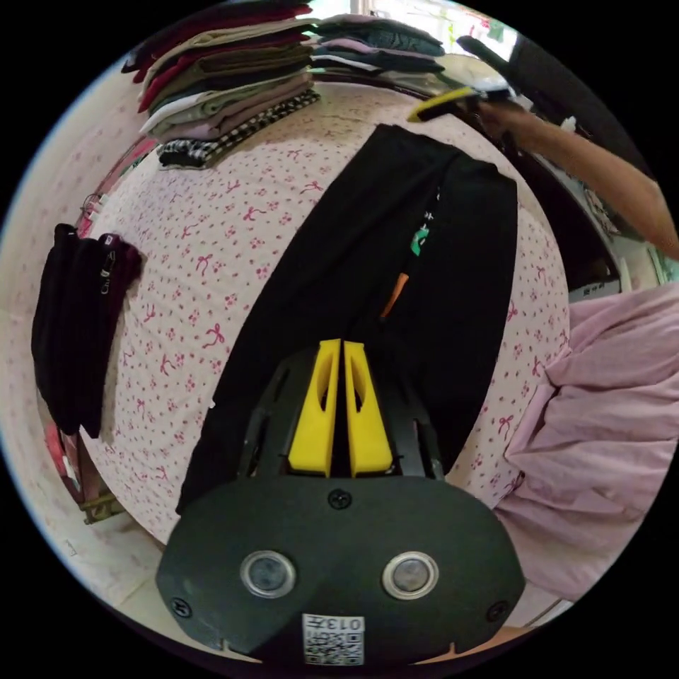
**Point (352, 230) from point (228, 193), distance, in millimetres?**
238 millimetres.

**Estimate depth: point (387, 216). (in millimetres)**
224 millimetres.

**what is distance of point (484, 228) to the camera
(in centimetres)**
21.9 centimetres.

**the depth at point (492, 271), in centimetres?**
21.3 centimetres.

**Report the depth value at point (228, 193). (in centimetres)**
24.7 centimetres.

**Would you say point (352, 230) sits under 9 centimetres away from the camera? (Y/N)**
N.

